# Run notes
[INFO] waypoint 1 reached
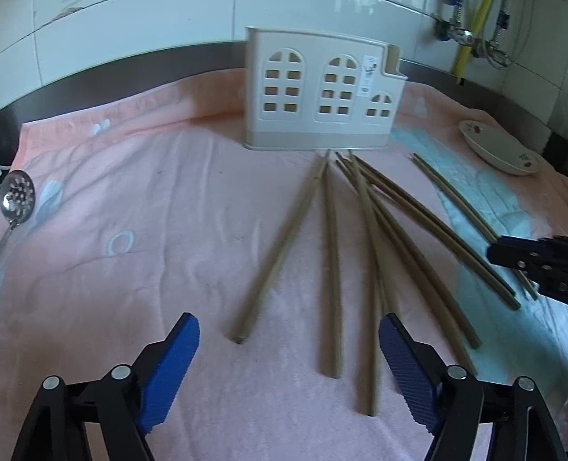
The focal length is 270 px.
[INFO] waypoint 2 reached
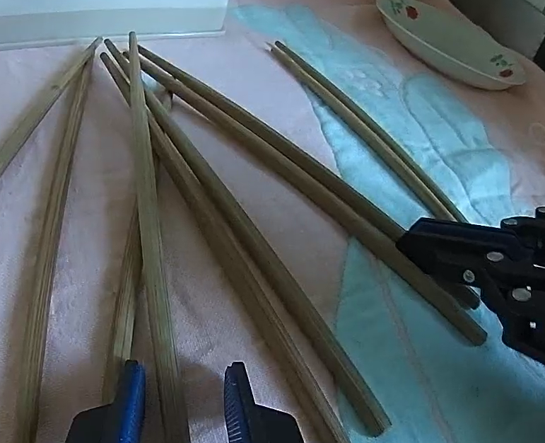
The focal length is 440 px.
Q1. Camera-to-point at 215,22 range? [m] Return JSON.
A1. {"value_m": 0.292}

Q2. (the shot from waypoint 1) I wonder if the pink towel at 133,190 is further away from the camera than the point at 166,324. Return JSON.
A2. {"value": true}

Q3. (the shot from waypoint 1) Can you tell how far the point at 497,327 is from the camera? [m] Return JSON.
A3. {"value_m": 0.158}

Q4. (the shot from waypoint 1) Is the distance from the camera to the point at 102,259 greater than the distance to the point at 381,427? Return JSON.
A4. {"value": true}

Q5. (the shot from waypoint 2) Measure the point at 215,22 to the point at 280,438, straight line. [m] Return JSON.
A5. {"value_m": 0.286}

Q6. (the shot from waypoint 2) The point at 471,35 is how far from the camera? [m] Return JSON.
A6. {"value_m": 0.478}

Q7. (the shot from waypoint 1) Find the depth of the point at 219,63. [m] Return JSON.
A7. {"value_m": 0.331}

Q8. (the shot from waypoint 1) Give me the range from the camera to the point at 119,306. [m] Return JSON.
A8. {"value_m": 0.154}

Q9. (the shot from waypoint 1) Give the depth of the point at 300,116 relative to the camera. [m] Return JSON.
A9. {"value_m": 0.284}

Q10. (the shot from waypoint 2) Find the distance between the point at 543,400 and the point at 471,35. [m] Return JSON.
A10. {"value_m": 0.461}

